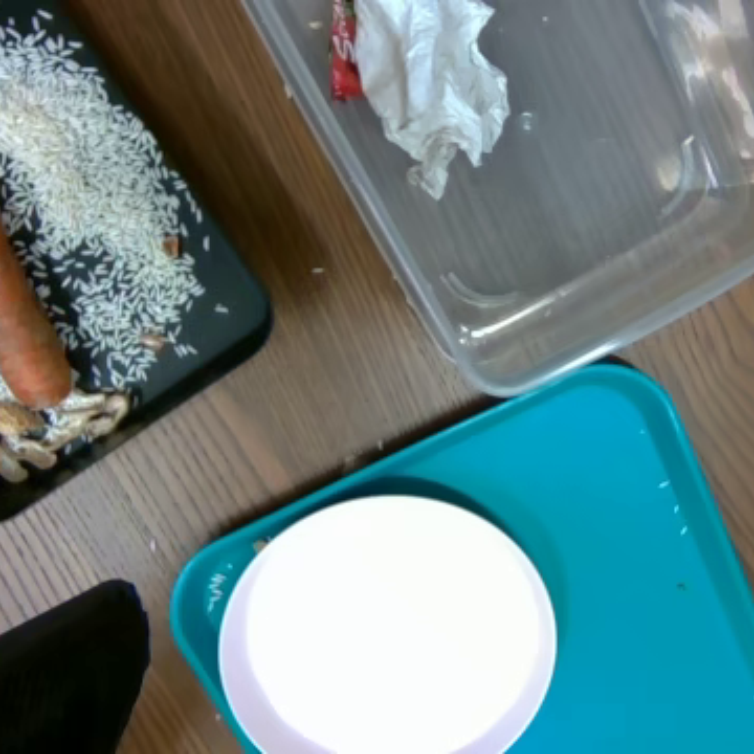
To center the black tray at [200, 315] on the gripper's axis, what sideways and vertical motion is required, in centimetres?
You'd move 13.8 cm left and 4.9 cm down.
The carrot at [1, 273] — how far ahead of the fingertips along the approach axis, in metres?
Approx. 0.227 m.
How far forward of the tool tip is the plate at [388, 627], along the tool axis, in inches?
8.3 in ahead.
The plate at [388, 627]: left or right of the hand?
Left, as far as I can tell.
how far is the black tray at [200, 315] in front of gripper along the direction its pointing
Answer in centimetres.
Roughly 25.0 cm ahead of the tips.
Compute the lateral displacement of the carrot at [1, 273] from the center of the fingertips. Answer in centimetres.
Something like 21.7 cm left.
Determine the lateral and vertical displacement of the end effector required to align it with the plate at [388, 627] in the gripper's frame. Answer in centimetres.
Go 4.8 cm left and 22.1 cm down.
